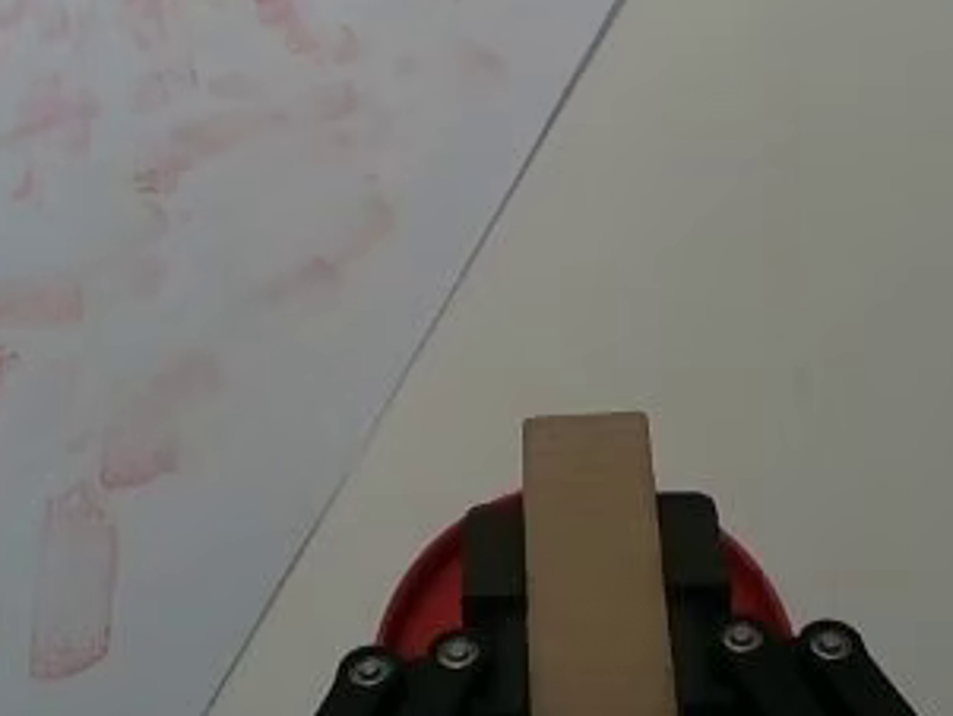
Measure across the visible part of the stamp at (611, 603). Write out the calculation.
True span ≈ 1.7 cm
Edges: (527, 607), (666, 602)
Span in pixels = √((666 − 527)² + (607 − 602)²) = 139 px
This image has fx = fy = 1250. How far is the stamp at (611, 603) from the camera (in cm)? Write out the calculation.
Depth = focal length × true span / span in pixels = 1250 × 1.7 / 139 = 15.3 cm
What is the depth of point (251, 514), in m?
0.220
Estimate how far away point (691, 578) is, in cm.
15.5
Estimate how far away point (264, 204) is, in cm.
27.5
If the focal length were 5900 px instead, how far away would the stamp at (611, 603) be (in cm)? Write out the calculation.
Depth = focal length × true span / span in pixels = 5900 × 1.7 / 139 = 72.2 cm
